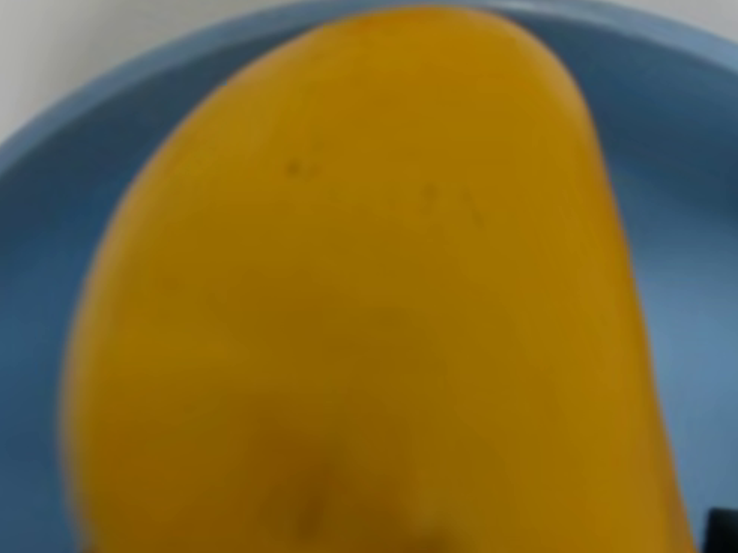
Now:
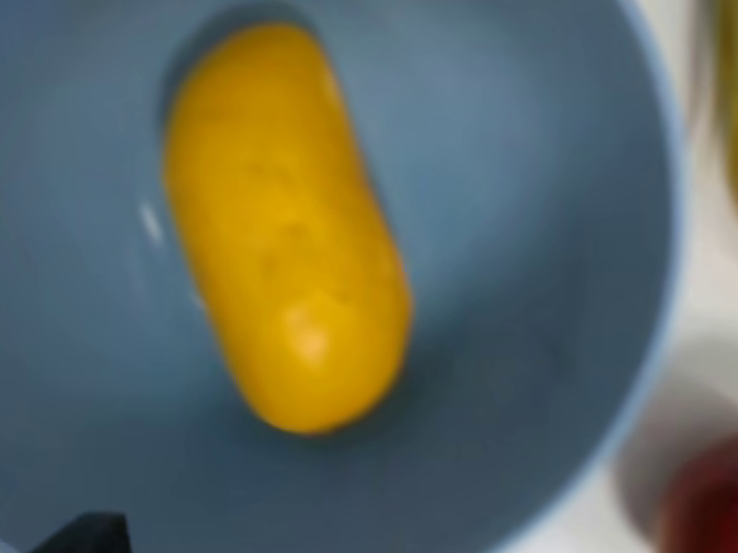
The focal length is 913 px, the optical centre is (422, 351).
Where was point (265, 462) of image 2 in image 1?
out of view
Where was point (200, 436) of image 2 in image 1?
out of view
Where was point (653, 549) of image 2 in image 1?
out of view
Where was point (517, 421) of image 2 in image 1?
out of view
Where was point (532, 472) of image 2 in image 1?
out of view
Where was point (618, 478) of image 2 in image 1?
out of view
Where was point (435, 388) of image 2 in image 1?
out of view
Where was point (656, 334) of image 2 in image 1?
out of view
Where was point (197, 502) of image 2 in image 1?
out of view
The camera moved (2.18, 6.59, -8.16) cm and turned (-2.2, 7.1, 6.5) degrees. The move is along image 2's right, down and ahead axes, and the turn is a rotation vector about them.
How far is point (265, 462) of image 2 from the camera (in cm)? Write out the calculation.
Same point in image 1: out of view, so can't triangulate
Depth ≈ 28.6 cm
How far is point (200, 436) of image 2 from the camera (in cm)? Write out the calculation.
Same point in image 1: out of view, so can't triangulate
Depth ≈ 28.7 cm
